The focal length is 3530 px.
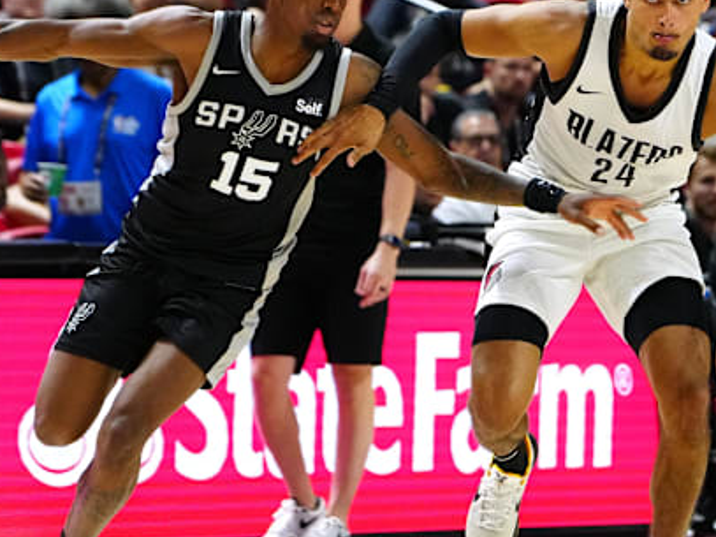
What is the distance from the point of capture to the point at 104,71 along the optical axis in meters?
14.4

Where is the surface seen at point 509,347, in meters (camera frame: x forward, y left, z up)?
(10.69, -0.46, -0.24)

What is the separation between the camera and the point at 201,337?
34.7ft

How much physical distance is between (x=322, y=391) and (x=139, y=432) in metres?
4.21

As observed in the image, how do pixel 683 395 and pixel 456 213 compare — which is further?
pixel 456 213

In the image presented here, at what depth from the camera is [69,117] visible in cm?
1446

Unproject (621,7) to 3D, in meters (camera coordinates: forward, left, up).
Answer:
(10.88, -0.81, 0.80)

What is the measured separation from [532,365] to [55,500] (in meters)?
3.19

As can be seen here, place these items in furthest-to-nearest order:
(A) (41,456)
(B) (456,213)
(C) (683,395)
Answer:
1. (B) (456,213)
2. (A) (41,456)
3. (C) (683,395)

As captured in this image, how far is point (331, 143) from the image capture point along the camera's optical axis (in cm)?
1008

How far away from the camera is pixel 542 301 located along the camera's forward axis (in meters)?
10.9

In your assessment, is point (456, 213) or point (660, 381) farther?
point (456, 213)

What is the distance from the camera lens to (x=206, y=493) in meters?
14.0

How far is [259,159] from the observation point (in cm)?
1068

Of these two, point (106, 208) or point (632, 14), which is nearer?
point (632, 14)

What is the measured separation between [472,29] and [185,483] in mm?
3497

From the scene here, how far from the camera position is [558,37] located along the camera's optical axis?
10753mm

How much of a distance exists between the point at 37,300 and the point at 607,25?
3.40 m

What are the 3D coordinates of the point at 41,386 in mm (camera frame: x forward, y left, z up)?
(10674, 958, -357)

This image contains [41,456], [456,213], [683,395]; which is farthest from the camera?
[456,213]

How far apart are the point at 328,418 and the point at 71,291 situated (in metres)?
1.48

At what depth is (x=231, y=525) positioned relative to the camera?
46.1ft

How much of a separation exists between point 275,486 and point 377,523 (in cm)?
59
